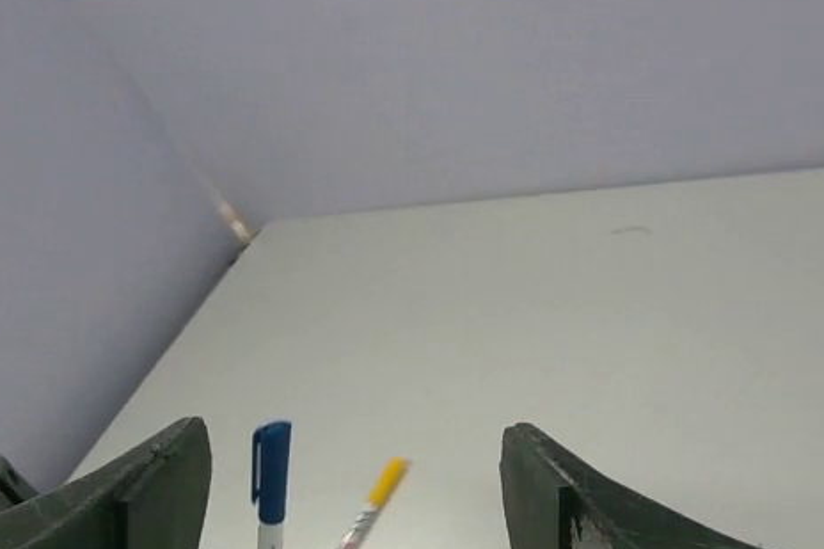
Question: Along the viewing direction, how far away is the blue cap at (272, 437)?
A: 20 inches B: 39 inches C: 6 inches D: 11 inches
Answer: D

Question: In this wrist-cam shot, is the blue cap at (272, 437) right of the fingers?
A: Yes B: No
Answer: B

